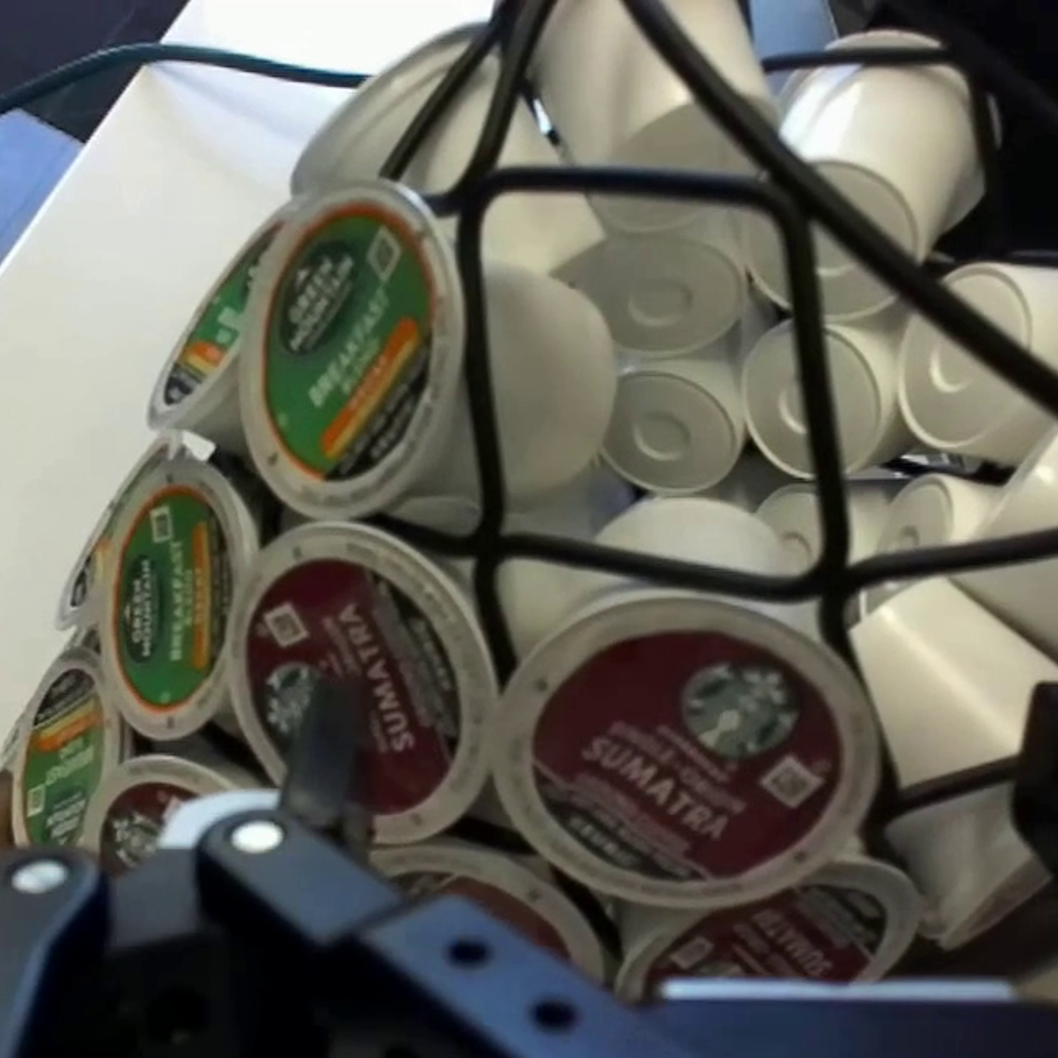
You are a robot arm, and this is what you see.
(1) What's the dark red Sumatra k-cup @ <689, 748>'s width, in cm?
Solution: 4.9 cm
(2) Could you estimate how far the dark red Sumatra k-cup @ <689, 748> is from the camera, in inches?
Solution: 6.2 in
